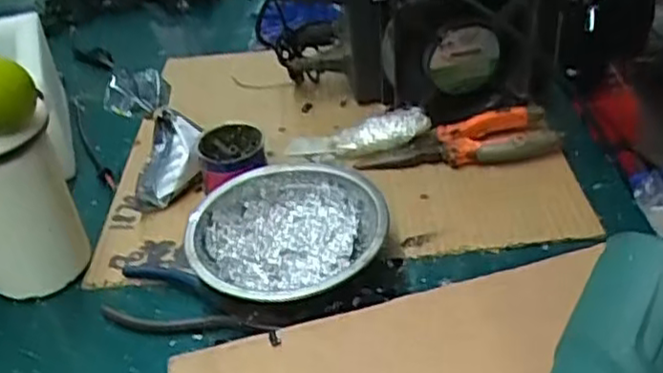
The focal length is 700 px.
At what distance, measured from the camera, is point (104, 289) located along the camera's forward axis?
1.549 ft

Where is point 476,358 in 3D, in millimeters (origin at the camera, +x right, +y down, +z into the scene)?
(74, 87, 358)

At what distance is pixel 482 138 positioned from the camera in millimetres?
572

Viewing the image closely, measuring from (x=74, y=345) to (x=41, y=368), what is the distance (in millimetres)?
23

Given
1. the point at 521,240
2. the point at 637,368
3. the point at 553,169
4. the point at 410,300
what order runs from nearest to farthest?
the point at 637,368, the point at 410,300, the point at 521,240, the point at 553,169

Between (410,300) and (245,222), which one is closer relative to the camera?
(410,300)

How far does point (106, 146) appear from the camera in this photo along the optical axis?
0.620 meters

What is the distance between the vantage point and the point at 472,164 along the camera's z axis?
54.8 centimetres

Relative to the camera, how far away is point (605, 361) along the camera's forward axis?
0.598 feet

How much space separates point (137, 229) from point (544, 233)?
288 millimetres

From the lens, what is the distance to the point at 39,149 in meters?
0.437

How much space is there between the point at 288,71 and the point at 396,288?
258mm

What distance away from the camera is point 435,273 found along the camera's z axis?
460 mm

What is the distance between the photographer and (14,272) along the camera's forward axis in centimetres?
46.1

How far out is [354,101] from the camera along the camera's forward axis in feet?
2.042

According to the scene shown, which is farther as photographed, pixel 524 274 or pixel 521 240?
pixel 521 240

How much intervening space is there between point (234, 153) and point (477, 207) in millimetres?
179

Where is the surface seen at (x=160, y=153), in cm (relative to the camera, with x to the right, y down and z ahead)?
(-13.3, -2.6, 54.6)

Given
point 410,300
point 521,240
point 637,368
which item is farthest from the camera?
point 521,240

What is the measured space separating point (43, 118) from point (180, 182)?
12.3cm

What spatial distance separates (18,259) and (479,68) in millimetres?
370

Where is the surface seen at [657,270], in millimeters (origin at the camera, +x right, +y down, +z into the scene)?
(85, 22, 183)

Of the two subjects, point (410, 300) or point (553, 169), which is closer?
point (410, 300)
